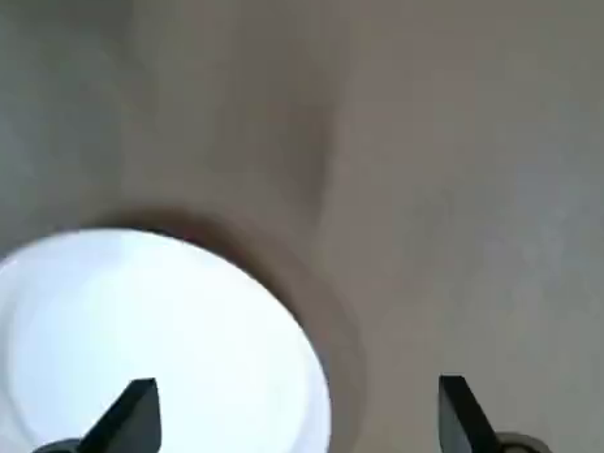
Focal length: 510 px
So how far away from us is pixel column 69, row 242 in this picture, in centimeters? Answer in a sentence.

From the lens, pixel column 69, row 242 is about 24.0 cm away.

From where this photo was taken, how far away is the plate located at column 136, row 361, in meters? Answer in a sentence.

The plate located at column 136, row 361 appears at a camera distance of 0.260 m.

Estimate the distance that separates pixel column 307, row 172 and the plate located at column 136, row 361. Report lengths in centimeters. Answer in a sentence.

The distance from pixel column 307, row 172 to the plate located at column 136, row 361 is 13.1 cm.

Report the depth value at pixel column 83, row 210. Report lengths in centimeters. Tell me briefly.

The depth of pixel column 83, row 210 is 23.8 cm.

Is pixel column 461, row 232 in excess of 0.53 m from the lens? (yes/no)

no

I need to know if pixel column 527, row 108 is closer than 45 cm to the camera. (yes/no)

yes

